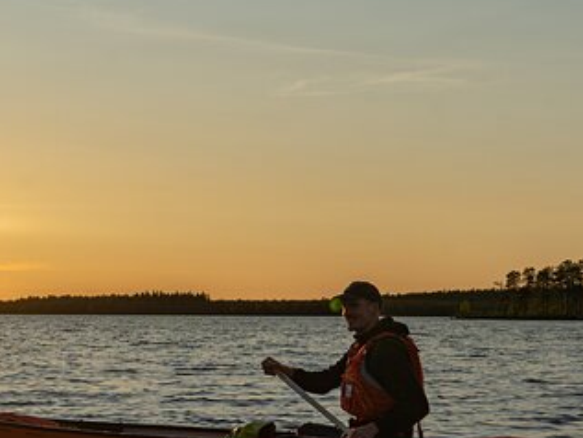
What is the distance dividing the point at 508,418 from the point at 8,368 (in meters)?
23.1

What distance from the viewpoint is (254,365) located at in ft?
151

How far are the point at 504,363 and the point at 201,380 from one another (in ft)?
57.6

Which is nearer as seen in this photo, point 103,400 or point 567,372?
point 103,400

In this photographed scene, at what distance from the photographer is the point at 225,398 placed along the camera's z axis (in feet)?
90.0

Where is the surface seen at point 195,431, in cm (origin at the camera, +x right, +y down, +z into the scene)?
(-114, 254, 1409)

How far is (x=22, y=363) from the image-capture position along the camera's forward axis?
149 ft

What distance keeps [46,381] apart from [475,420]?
15134 millimetres

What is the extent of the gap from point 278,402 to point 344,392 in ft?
48.1

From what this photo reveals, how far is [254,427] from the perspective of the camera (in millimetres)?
12618

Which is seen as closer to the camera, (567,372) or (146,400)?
(146,400)

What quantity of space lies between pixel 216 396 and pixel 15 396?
4.84 meters

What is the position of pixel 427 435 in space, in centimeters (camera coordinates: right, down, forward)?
(238, 378, 2082)

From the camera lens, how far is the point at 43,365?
43882mm

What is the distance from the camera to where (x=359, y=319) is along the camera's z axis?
39.0ft

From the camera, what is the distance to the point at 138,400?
27126 mm

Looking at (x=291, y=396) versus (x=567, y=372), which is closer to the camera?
(x=291, y=396)

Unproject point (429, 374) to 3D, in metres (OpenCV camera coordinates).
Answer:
(4.62, 5.23, 40.07)

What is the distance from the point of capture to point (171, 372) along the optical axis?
38.5 metres

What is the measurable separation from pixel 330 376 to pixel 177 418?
32.8ft

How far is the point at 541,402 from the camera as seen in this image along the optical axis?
27823mm
